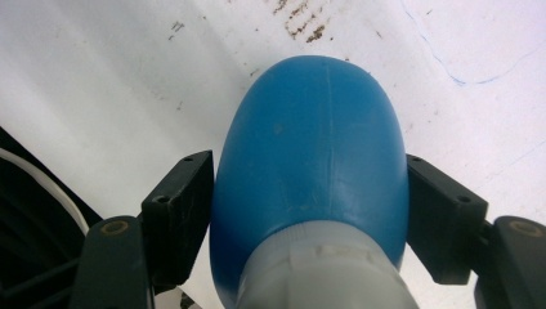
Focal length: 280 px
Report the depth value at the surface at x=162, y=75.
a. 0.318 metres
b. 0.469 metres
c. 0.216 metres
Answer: c.
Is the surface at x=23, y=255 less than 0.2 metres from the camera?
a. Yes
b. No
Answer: b.
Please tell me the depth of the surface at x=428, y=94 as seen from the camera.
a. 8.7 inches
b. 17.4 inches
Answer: a.
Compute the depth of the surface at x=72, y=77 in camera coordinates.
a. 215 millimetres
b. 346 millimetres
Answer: a.
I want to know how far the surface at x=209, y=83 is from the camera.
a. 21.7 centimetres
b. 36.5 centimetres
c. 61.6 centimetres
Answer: a.
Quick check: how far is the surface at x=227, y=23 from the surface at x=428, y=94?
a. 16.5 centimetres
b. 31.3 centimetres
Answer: a.
